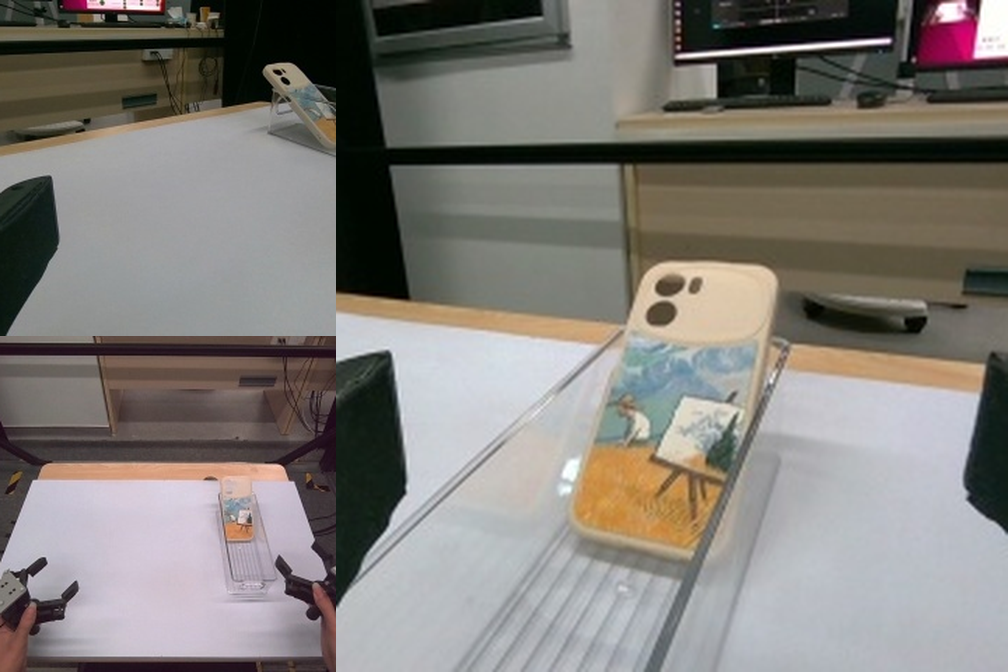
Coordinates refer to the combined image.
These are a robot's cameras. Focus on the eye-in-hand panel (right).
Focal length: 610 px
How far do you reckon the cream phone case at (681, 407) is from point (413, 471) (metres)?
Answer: Around 0.170 m
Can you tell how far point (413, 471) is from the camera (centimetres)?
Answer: Around 35.0 cm
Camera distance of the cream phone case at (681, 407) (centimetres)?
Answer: Around 30.8 cm
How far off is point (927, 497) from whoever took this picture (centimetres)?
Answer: Around 32.1 cm
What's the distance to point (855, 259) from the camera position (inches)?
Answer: Around 57.7 in
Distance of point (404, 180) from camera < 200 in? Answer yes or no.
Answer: Yes
